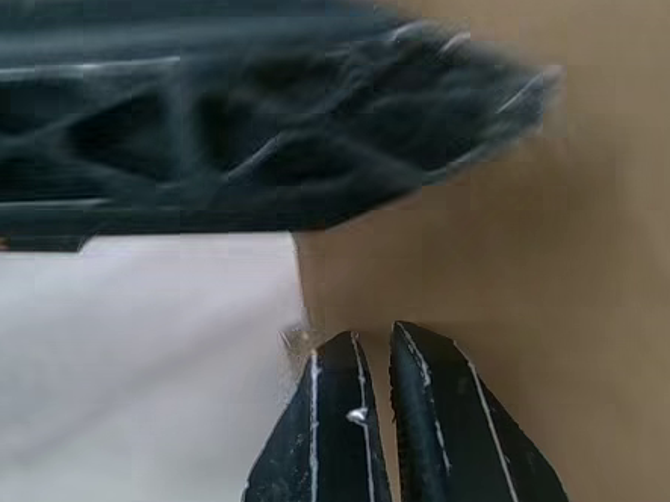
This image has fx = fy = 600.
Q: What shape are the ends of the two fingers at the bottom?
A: Tapered, narrowing toward the top
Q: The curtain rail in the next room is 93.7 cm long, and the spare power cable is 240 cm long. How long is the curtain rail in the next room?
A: The curtain rail is 93.7 cm long.
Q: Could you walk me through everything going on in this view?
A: Two dark gripper fingers with worn, pale edges point up from the bottom, with a narrow gap between them. A large, blurry black object with crisscrossing ridges stretches in from the upper left. Behind them, the background is white on the lower left and plain brown on the right.
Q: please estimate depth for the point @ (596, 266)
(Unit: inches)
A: 3.5
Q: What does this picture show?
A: It shows a close-up of two dark gripper fingers below a blurry black ridged object, against a white and brown background.
